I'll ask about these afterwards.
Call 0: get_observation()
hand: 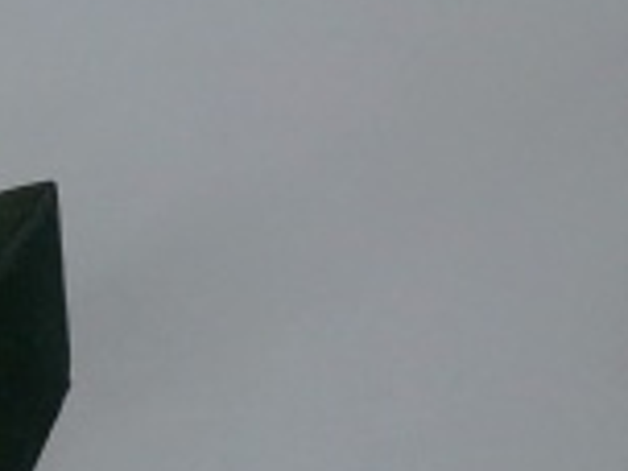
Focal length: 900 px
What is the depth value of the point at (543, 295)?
It's 12.5 inches away.
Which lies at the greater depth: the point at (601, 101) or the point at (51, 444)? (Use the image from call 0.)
I think the point at (601, 101).
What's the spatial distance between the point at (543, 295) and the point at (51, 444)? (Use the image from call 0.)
It comes to 6.8 inches.
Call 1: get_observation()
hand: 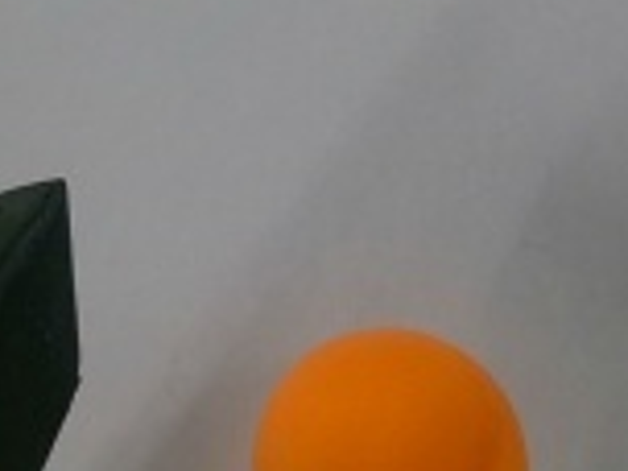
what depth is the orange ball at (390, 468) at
Roughly 4.6 inches from the viewpoint.
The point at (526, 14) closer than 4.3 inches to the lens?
no
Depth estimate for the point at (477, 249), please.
Close to 7.3 inches.
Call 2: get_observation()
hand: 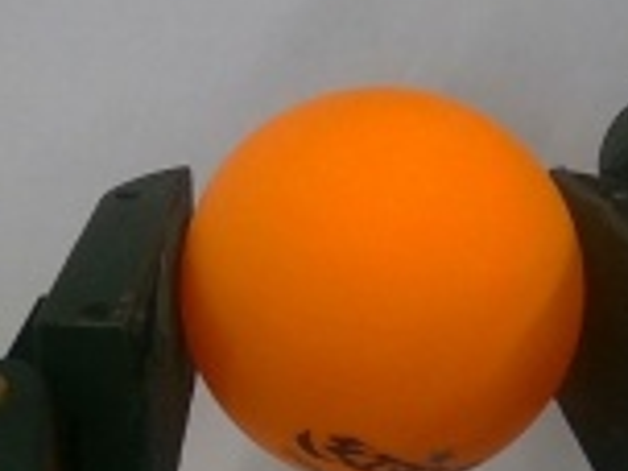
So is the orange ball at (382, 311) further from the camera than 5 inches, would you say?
no
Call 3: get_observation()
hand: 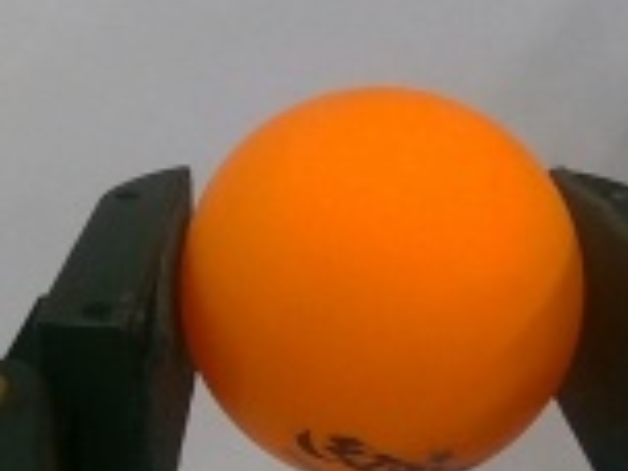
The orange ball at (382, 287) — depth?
Around 2.7 inches.
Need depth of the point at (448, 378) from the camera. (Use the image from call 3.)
Maybe 2.8 inches.
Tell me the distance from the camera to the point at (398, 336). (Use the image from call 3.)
It's 2.7 inches away.
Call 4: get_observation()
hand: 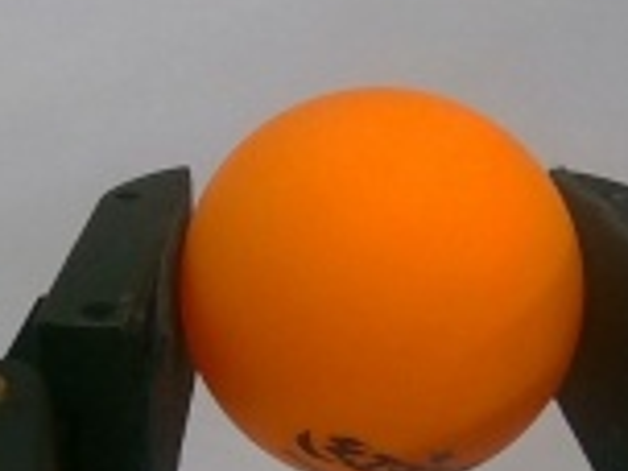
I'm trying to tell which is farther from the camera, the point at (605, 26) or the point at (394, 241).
The point at (605, 26) sits farther back.
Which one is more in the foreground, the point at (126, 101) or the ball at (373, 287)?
the ball at (373, 287)
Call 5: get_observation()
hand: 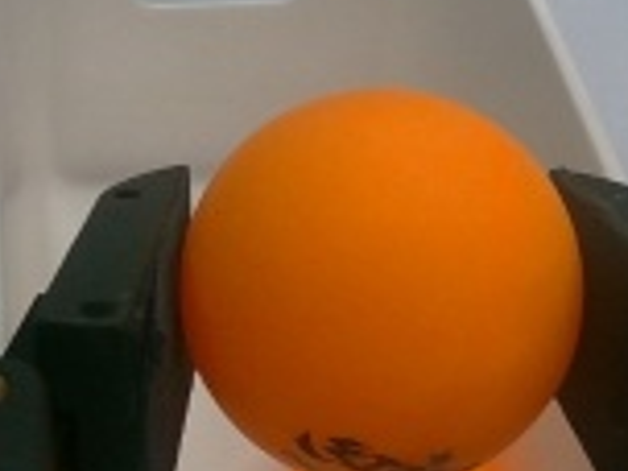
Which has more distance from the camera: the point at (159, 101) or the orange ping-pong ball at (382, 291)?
The point at (159, 101) is further away.
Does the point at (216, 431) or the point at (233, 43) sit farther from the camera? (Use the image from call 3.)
The point at (233, 43) is farther.
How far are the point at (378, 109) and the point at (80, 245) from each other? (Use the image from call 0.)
That's roughly 5.1 inches.
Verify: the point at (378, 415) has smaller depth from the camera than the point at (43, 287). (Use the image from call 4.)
yes
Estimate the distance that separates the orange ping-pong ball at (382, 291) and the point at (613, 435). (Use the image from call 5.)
Approximately 1.1 inches.
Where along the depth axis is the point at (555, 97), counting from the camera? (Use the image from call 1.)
Maybe 8.5 inches.
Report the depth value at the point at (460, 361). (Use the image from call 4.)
Approximately 2.8 inches.
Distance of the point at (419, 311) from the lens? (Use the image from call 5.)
It's 2.7 inches away.
